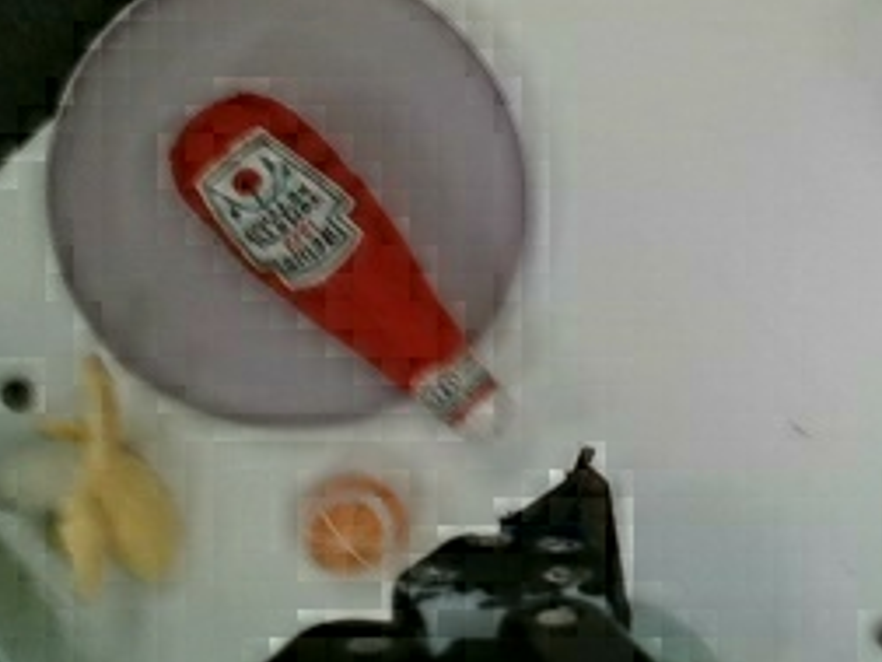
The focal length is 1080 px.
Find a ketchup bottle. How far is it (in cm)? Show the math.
Pixel: (271, 187)
Endpoints: (202, 114), (493, 427)
Span in the image = √((493 − 202)² + (427 − 114)²) = 427 px
Physical span ≈ 21.8 cm
Depth = focal length × physical span / span in the image = 1080 × 21.8 / 427 = 55.1 cm
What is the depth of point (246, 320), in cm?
57.0
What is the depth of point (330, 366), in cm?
57.4
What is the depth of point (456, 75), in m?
0.563
